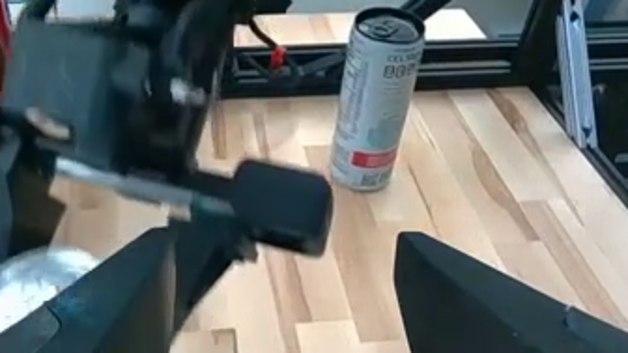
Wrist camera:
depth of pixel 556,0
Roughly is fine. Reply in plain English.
65 centimetres.
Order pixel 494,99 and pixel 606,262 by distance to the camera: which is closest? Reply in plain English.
Pixel 606,262 is nearer the lens.
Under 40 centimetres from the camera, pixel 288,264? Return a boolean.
False
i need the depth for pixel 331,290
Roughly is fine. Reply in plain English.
Looks like 47 centimetres.
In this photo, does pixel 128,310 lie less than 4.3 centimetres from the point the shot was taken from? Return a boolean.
False
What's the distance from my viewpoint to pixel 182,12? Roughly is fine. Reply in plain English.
That's 24 centimetres.
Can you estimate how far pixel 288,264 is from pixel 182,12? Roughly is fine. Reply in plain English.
It's about 28 centimetres.
